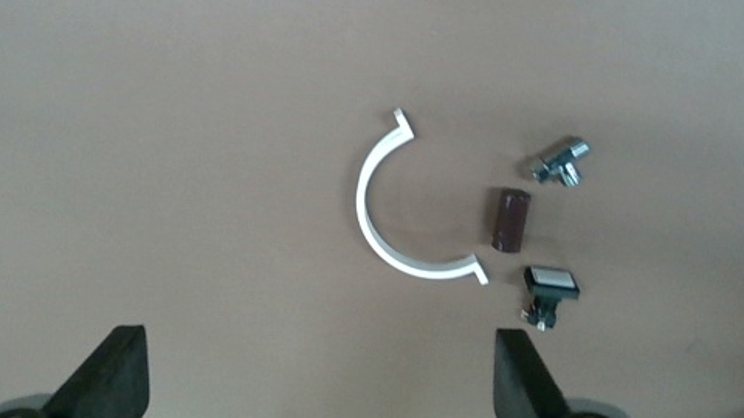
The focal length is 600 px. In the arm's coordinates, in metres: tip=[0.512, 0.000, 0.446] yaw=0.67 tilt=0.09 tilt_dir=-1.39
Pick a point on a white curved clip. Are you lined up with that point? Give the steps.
White curved clip: pixel (400, 137)
Where the gripper would land: (368, 121)
Offset right in the image ≈ 0.032 m
Offset up in the image ≈ -0.013 m
Image right, in the arm's axes = (cos(yaw), sin(yaw)) = (cos(0.67), sin(0.67)) = (0.784, 0.621)
Image up, in the arm's axes = (-sin(yaw), cos(yaw)) = (-0.621, 0.784)
Move = offset right × image right + offset up × image up = 0.032 × (0.784, 0.621) + (-0.013) × (-0.621, 0.784) = (0.033, 0.010) m
New position = tip + move = (0.512, 0.000) + (0.033, 0.010) = (0.545, 0.010) m
Length of the move = √(0.033² + 0.010²) = 0.034 m
Lined up (within 0.02 m)? 0.034 ≥ 0.02, so no
